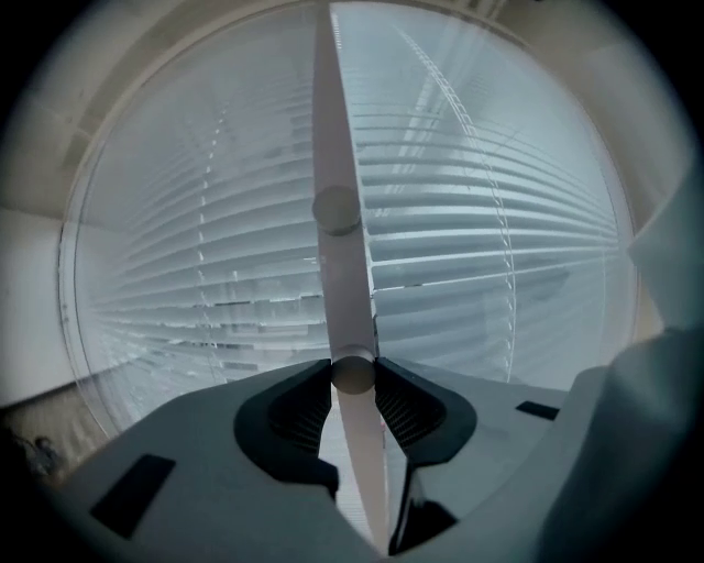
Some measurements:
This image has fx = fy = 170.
**Which is farther from the spot the photo was taken from, the surface at (283,197) or the surface at (344,305)?**
The surface at (283,197).

**In this picture, how far from the camera is the surface at (443,198)? A rough figure will do. Don't use digits.**
Thirteen centimetres.

**How far does the camera sit from the surface at (404,320)? A rough figure will do. Don't use digits.**
Fourteen centimetres.

